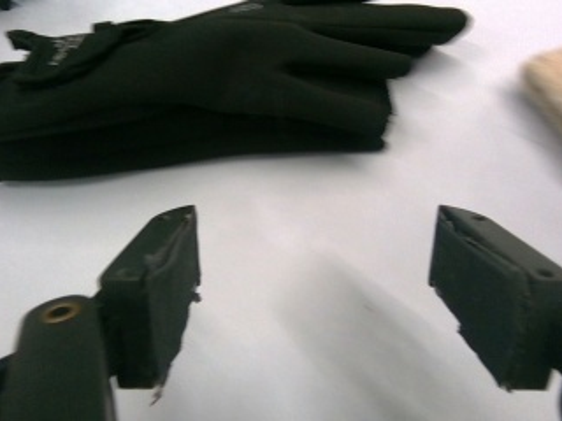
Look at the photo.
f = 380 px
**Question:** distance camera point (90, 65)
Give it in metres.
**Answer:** about 0.153 m

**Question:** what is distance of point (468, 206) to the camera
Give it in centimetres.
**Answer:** about 14.7 cm

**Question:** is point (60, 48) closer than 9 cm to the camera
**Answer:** no

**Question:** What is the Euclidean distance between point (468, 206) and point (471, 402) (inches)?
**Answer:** about 2.8 in

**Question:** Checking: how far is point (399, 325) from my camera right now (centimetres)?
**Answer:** about 12.6 cm

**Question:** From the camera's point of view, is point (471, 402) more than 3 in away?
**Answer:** yes

